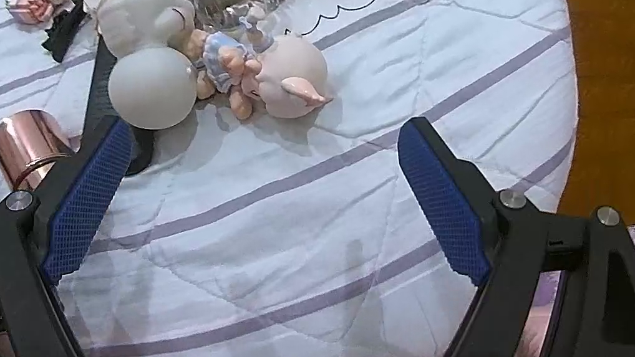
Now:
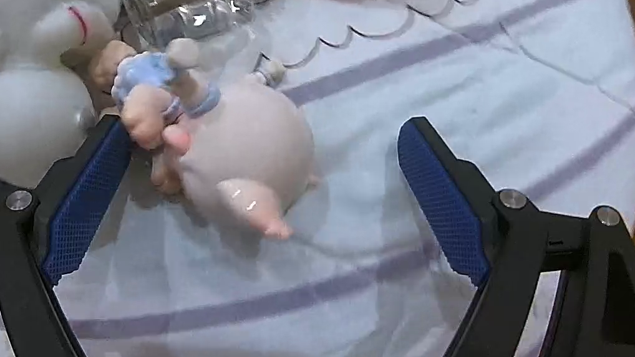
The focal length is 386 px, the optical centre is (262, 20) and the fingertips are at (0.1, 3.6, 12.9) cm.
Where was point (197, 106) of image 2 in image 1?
[263, 44]
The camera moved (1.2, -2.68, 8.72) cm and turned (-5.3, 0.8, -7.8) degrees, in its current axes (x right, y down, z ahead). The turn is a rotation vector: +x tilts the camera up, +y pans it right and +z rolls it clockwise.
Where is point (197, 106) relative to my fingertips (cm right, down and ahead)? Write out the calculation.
Match in image 1: (263, 44)
Lens distortion: small
With the camera's turn undone = (263, 44) rotated by (5.3, -0.8, 7.8) degrees = (257, 8)
Disparity in y = 8 − 106 = -98 px
Pixels from centre = 8 − 20 = -12 px
Depth = (focal length × move down − pixels from centre × move ahead) ÷ disparity = (386 × (-2.68) − (-12) × 8.72) ÷ (-98) = (-1034.48 − (-104.64)) ÷ (-98) = -929.84 ÷ (-98) = 9.5 cm
Right of the camera = (x − centre x) × depth ÷ focal length = (197 − 262) × 9.5 ÷ 386 = -1.6 cm
Down from the camera = (y − centre y) × depth ÷ focal length = (106 − 20) × 9.5 ÷ 386 = 2.1 cm
Offset = (right, down, depth) − fingertips = (-1.6, 2.1, 9.5) − (0.1, 3.6, 12.9) = (-1.7, -1.5, -3.4) cm
Between the fingers? no
